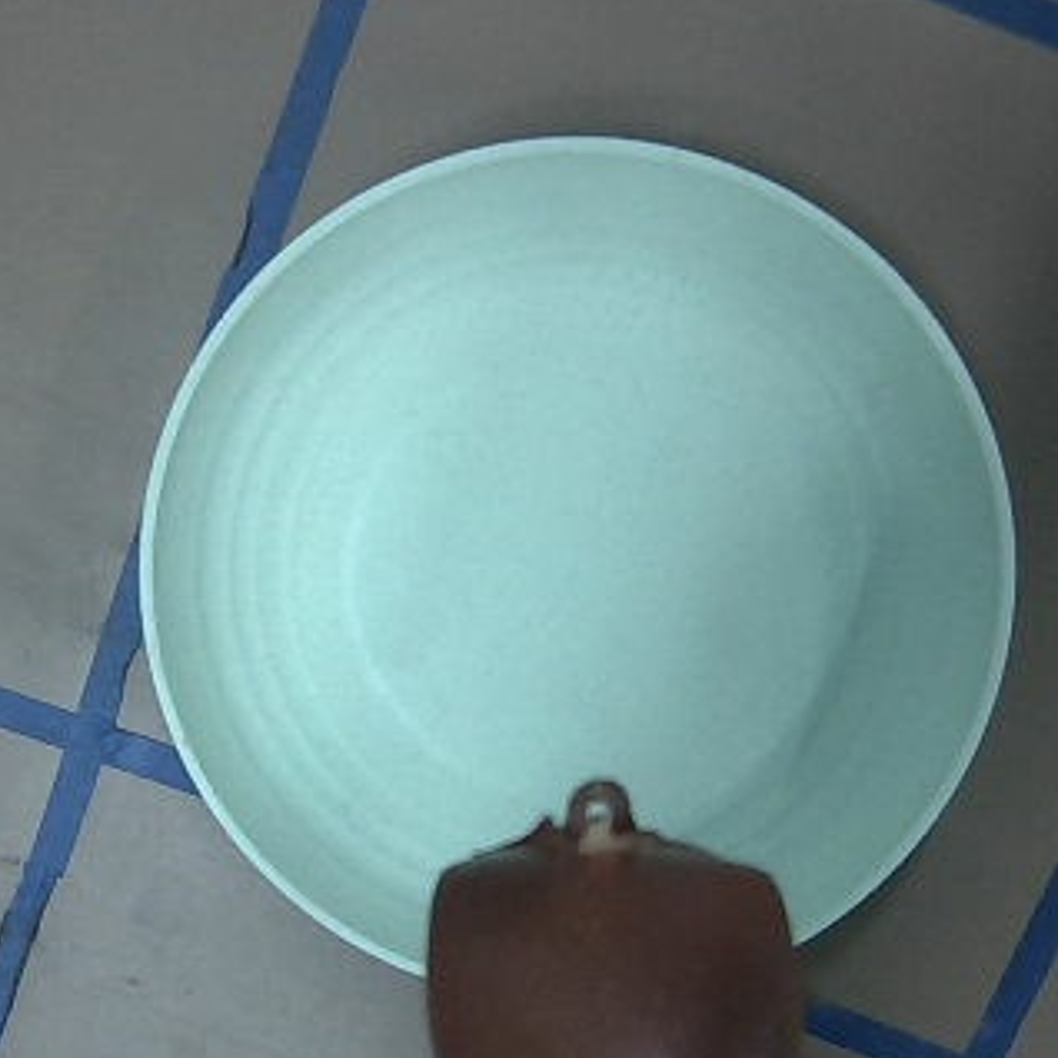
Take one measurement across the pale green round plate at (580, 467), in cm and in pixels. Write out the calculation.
Actual size ≈ 19.7 cm
Opposite edges: (145, 581), (1010, 513)
Apparent size = sqrt((1010 - 145)^2 + (581 - 513)^2) = 868 px
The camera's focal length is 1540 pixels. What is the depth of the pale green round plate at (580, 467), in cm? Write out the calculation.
Distance from the camera = focal length * actual size / apparent size = 1540 * 19.7 / 868 = 35.0 cm
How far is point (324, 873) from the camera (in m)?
0.374
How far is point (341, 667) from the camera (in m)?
0.380
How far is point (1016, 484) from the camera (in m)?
0.368
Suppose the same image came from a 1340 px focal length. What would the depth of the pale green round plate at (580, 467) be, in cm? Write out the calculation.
Distance from the camera = focal length * actual size / apparent size = 1340 * 19.7 / 868 = 30.4 cm
